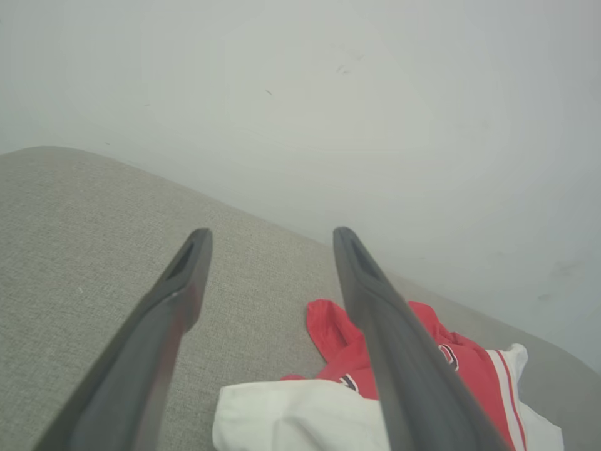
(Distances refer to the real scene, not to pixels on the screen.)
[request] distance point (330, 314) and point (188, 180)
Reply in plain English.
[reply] The vector from point (330, 314) to point (188, 180) has a length of 46.1 cm.
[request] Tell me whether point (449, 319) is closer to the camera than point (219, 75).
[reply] yes
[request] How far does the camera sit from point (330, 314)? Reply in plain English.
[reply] In camera coordinates, point (330, 314) has a depth of 31.9 cm.
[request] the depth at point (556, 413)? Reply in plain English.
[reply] The range from the camera to point (556, 413) is 38.3 cm.
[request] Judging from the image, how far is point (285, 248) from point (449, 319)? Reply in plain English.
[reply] Measured in 3D, the distance from point (285, 248) to point (449, 319) is 26.0 cm.
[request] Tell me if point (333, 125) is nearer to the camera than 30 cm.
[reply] no
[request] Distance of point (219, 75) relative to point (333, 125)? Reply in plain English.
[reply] The 3D distance between point (333, 125) and point (219, 75) comes to 23.5 cm.
